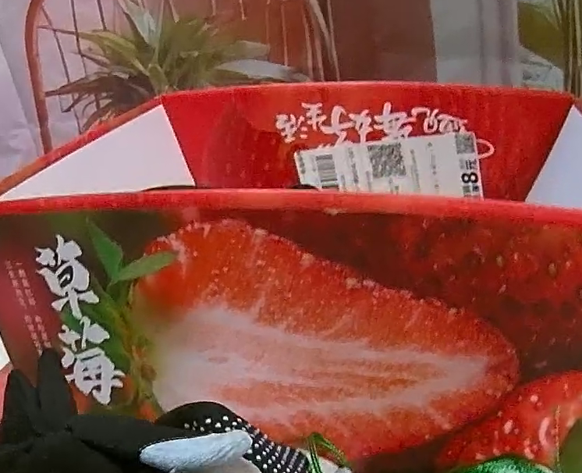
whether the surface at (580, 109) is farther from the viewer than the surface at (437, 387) Yes.
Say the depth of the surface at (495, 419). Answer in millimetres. 219
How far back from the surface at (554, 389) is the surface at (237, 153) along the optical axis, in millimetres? 257
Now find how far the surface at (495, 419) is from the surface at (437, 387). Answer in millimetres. 29
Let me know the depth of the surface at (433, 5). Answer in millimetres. 601
